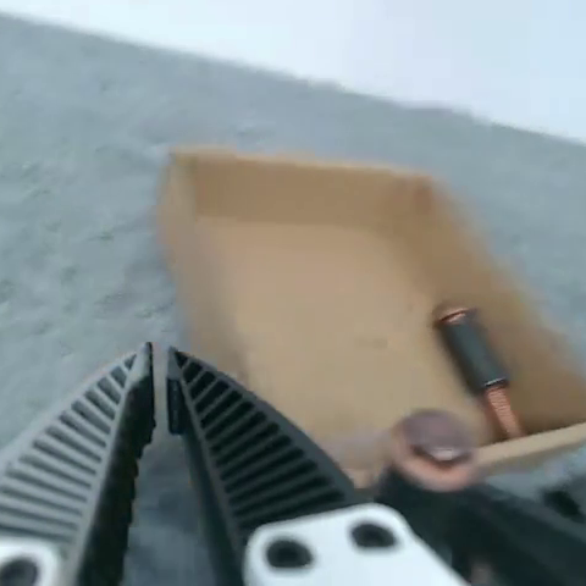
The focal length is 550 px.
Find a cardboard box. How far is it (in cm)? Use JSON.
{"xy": [313, 269], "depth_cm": 28.0}
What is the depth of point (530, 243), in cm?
36.8
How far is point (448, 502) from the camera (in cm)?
12.6
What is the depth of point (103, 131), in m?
0.311
